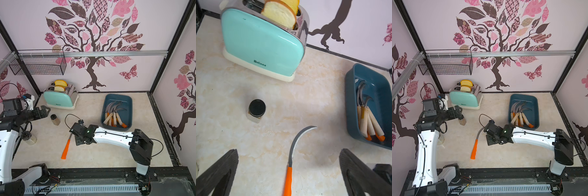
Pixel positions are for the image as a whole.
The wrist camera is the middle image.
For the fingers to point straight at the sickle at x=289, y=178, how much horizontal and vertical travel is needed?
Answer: Right 0.5 cm / down 27.5 cm.
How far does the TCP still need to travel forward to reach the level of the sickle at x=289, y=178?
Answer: About 12.6 cm.
